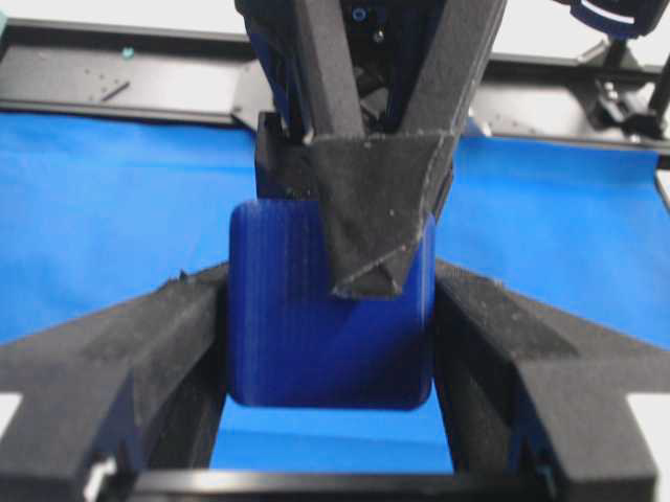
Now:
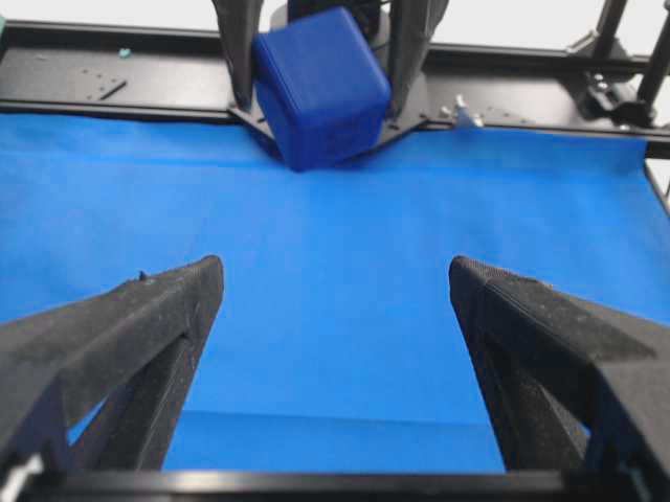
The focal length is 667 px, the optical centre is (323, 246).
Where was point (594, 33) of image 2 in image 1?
[605, 43]
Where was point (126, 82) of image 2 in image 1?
[128, 83]
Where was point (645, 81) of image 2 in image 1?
[656, 91]
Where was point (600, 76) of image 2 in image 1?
[610, 85]
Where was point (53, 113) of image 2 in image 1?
[54, 114]
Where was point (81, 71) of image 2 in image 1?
[83, 72]
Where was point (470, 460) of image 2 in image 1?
hidden
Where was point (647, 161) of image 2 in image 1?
[658, 174]
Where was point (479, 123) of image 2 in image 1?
[488, 133]
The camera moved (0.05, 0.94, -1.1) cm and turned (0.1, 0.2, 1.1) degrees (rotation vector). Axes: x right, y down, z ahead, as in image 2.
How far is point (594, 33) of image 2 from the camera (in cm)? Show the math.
In image 1: (605, 43)
Lens distortion: small
Corrected for the turn = (605, 43) rotated by (-0.1, -0.2, -1.1) degrees = (598, 39)
Disparity in y = 39 - 33 = 6 px, too small to triangulate
Depth by eye ~ 73.0 cm
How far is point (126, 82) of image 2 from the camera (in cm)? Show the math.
In image 1: (128, 83)
Lens distortion: small
Corrected for the turn = (128, 83) rotated by (-0.1, -0.2, -1.1) degrees = (122, 88)
Disparity in y = 88 - 82 = 6 px, too small to triangulate
Depth by eye ~ 69.3 cm
